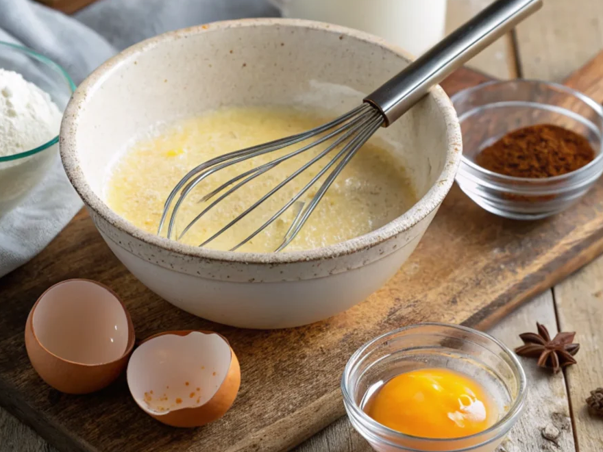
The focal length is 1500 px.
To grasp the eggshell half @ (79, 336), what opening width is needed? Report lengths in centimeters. 4.4 cm
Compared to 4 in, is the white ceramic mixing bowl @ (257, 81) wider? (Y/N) Y
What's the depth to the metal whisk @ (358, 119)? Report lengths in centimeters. 62.8 cm
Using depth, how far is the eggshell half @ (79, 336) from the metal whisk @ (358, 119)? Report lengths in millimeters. 146 mm
